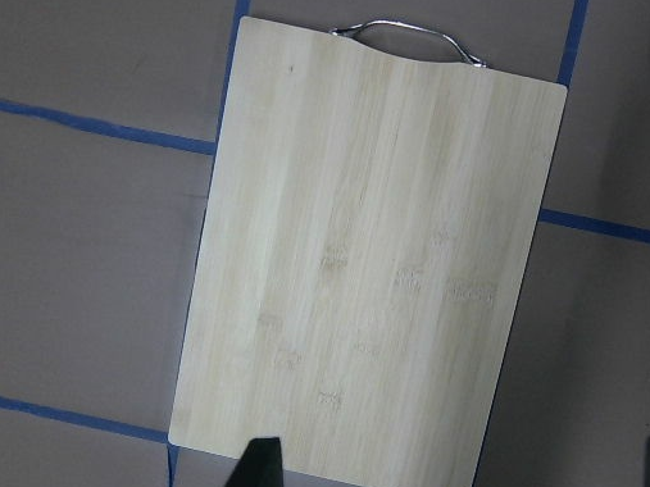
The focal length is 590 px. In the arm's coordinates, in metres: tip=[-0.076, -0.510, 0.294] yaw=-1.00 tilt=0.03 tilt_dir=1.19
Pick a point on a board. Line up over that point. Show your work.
Board: at (378, 177)
Where the gripper would land: (439, 283)
Gap right in the image ≈ -0.043 m
Gap up in the image ≈ 0.081 m
Image right, in the arm's axes = (cos(yaw), sin(yaw)) = (cos(-1.00), sin(-1.00)) = (0.540, -0.841)
Image up, in the arm's axes = (-sin(yaw), cos(yaw)) = (0.841, 0.540)
Move = gap right × image right + gap up × image up = -0.043 × (0.540, -0.841) + 0.081 × (0.841, 0.540) = (0.045, 0.080) m
Target = tip + move = (-0.076, -0.510) + (0.045, 0.080) = (-0.031, -0.430) m
Distance to move = √(0.045² + 0.080²) = 0.092 m
Lined up to begin with (within 0.02 m)? 0.092 ≥ 0.02, so no
